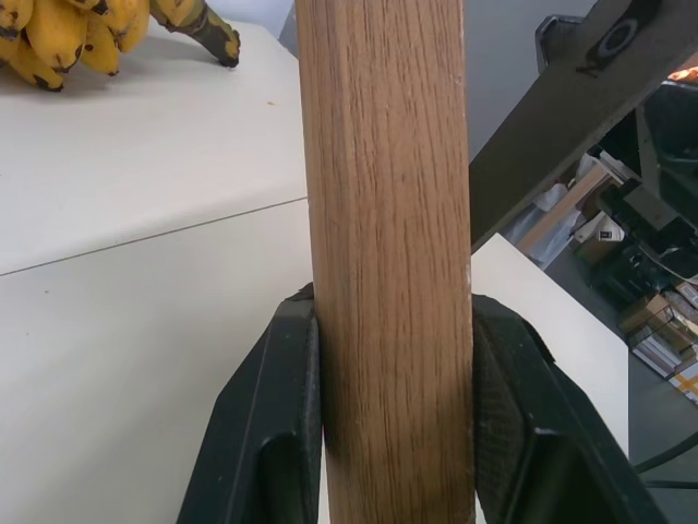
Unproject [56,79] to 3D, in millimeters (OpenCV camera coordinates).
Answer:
(-224, -141, 325)

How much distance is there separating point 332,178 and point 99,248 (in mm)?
227

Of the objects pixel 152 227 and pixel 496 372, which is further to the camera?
pixel 152 227

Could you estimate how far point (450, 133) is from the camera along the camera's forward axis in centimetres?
7.9

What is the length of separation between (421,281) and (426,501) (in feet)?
0.130

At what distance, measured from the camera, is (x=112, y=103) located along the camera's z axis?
36.7 cm

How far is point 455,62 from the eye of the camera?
7.9 cm

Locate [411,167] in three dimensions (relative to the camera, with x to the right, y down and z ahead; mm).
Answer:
(11, -17, 77)

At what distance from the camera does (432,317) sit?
0.247 feet

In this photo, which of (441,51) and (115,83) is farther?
(115,83)

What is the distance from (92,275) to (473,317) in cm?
22.8

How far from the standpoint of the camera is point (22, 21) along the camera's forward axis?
26.9 cm

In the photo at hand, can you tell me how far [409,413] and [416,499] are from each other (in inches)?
0.64

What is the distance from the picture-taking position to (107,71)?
14.13 inches

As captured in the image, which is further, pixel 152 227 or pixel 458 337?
pixel 152 227

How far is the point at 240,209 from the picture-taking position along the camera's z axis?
356 millimetres

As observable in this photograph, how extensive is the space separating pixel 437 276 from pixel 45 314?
0.213 metres

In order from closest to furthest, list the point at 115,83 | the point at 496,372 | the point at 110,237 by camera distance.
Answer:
the point at 496,372 < the point at 110,237 < the point at 115,83

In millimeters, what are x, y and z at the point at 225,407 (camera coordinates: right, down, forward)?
(-18, 21, 64)

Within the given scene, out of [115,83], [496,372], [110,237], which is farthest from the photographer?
[115,83]

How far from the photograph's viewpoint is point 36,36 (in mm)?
287

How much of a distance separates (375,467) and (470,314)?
0.105 feet

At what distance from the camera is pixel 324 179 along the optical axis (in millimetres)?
81
